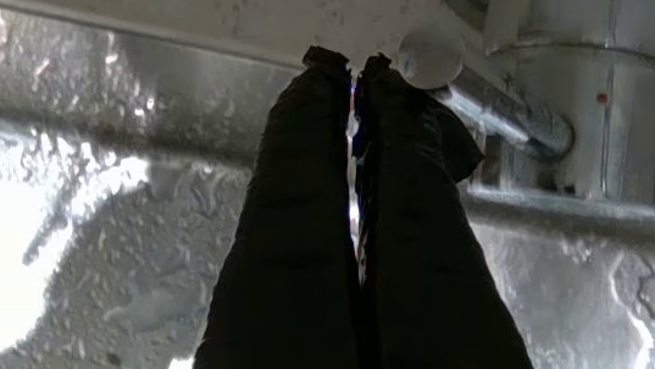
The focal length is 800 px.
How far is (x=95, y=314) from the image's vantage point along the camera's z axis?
0.45 metres

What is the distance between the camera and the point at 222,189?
46.4 cm

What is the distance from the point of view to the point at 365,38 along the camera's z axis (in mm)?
262

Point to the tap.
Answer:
(582, 67)

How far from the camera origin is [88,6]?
24.0 centimetres

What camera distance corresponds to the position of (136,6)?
0.796 feet

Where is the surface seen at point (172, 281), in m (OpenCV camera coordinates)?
(-0.090, 0.056, 0.458)

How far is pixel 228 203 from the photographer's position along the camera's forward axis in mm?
465

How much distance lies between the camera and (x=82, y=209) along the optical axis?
0.45 metres

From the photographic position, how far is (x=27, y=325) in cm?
44.2

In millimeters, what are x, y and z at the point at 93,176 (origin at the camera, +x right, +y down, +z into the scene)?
(-136, -5, 453)
